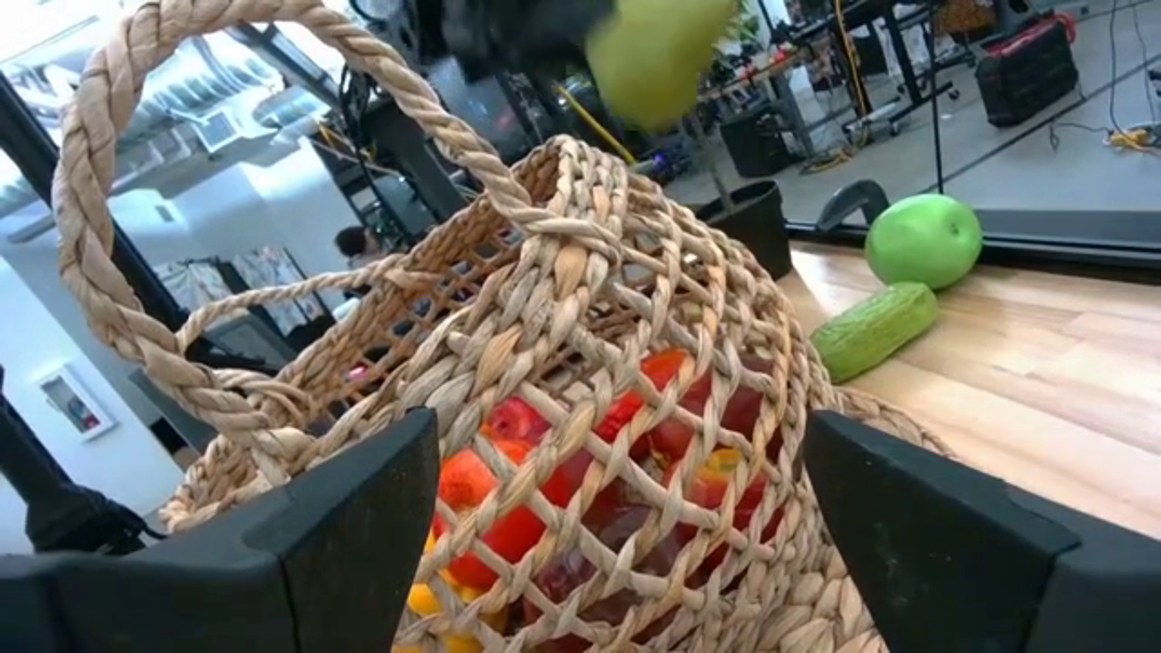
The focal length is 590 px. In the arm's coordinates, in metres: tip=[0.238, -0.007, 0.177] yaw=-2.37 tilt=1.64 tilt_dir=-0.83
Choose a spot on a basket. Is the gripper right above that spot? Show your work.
Basket: pixel (574, 278)
Where the gripper would land: below the picture
Error right in the picture ≈ -0.005 m
Error up in the picture ≈ 0.087 m
Picture right, in the arm's axes = (cos(yaw), sin(yaw)) = (cos(-2.37), sin(-2.37)) = (-0.717, -0.697)
Picture up, in the arm's axes = (-sin(yaw), cos(yaw)) = (0.697, -0.717)
Move = error right · picture right + error up · picture up = -0.005 · (-0.717, -0.697) + 0.087 · (0.697, -0.717) = (0.064, -0.059) m
Target = tip + move = (0.238, -0.007) + (0.064, -0.059) = (0.302, -0.066) m
Length of the move = √(0.064² + (-0.059)²) = 0.087 m
Lined up (within 0.02 m)? 0.087 ≥ 0.02, so no
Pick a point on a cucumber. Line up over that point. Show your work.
Cucumber: pixel (864, 334)
Where the gripper would land: below the picture
Error right in the picture ≈ 0.146 m
Error up in the picture ≈ 0.319 m
Picture right, in the arm's axes = (cos(yaw), sin(yaw)) = (cos(-2.37), sin(-2.37)) = (-0.717, -0.697)
Picture up, in the arm's axes = (-sin(yaw), cos(yaw)) = (0.697, -0.717)
Move = error right · picture right + error up · picture up = 0.146 · (-0.717, -0.697) + 0.319 · (0.697, -0.717) = (0.118, -0.330) m
Target = tip + move = (0.238, -0.007) + (0.118, -0.330) = (0.356, -0.337) m
Length of the move = √(0.118² + (-0.330)²) = 0.350 m
Lined up before moving (within 0.02 m)? 0.350 ≥ 0.02, so no
